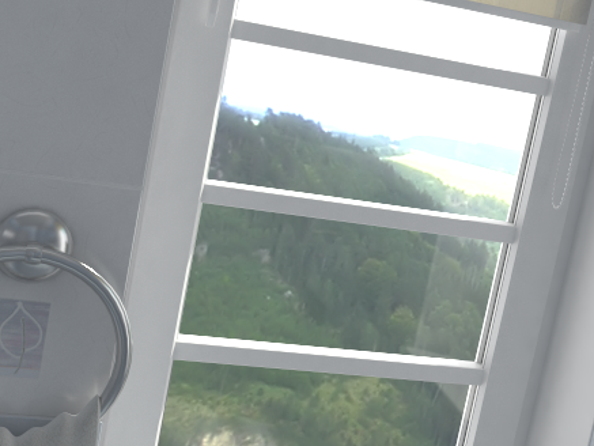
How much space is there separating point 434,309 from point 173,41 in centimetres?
62

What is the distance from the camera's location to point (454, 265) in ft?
6.57

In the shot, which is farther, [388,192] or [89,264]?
[388,192]

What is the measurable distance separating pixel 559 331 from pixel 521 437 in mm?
213

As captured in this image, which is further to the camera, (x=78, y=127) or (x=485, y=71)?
(x=485, y=71)

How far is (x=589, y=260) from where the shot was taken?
197cm

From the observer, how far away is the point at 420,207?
1.96 m

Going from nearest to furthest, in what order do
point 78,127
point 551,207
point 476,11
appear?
point 78,127
point 476,11
point 551,207

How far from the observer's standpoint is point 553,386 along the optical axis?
2.04m

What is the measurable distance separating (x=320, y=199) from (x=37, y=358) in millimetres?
503

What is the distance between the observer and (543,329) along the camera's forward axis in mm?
2075

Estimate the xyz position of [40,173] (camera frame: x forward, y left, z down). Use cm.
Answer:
(162, 33, -7)

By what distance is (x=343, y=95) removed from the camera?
189cm

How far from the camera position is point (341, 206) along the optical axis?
1.93 m

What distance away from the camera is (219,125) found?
186cm

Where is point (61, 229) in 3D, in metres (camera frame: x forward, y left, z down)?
(1.63, 0.30, 0.01)

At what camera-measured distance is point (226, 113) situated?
1855mm

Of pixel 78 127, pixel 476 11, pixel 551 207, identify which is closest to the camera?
pixel 78 127

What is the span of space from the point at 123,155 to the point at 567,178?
73cm

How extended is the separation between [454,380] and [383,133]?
17.7 inches

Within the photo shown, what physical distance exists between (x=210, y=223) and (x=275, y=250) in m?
0.11

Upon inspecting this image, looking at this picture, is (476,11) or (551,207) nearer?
(476,11)

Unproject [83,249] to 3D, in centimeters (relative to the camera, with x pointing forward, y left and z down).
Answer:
(165, 28, 3)
